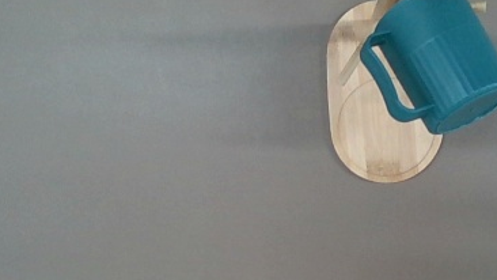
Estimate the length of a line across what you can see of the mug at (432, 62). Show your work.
True size ≈ 11.0 cm
Opposite edges: (399, 1), (466, 124)
Size in the image = √((466 - 399)² + (124 - 1)²) = 140 px
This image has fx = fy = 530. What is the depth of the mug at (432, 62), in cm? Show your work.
Depth = focal length × true size / size in the image = 530 × 11.0 / 140 = 41.6 cm
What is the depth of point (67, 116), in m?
0.657
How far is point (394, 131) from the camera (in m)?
0.644
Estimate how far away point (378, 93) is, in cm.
63.8
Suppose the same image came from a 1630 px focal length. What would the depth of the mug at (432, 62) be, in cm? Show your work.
Depth = focal length × true size / size in the image = 1630 × 11.0 / 140 = 128.1 cm
